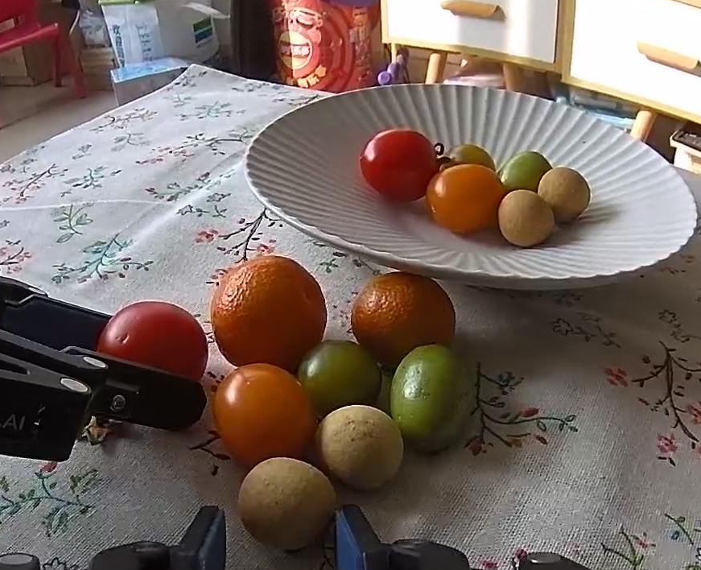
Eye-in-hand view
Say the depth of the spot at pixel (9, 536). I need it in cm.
15.2 cm

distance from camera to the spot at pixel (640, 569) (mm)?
140 mm

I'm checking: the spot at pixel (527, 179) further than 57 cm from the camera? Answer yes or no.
No

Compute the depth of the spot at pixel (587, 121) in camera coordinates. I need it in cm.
31.5 cm

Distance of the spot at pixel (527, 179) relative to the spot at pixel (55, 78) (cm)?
202.8 cm

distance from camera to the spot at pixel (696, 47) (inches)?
34.0 in

